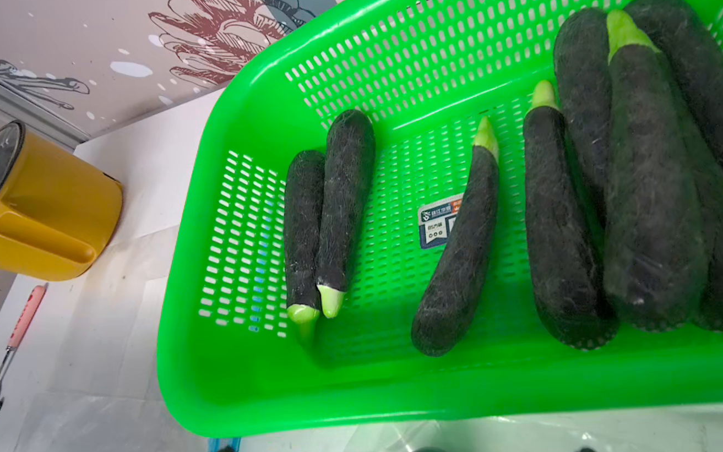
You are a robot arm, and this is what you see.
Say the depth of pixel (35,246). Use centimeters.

45.7

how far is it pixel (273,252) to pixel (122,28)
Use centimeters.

45.4

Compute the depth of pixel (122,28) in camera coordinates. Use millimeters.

575

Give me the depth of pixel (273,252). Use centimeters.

31.5

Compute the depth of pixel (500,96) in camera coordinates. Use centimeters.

28.8

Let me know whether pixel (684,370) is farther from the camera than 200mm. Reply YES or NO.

NO

